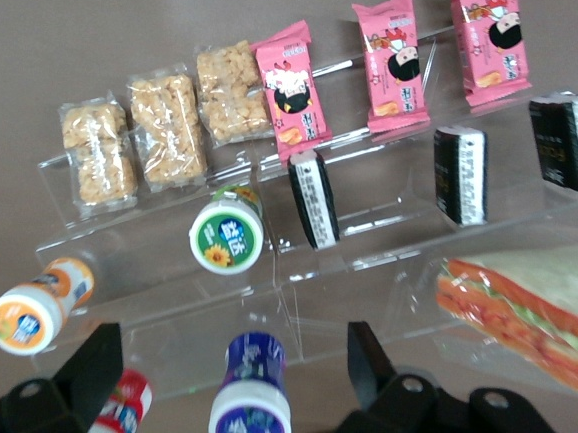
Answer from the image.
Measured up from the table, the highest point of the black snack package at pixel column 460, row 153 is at 14.2cm.
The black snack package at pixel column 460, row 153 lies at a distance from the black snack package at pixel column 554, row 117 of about 8.7cm.
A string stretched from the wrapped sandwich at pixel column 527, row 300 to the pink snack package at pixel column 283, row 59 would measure 27.0cm.
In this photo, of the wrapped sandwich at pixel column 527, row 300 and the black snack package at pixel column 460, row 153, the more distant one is the black snack package.
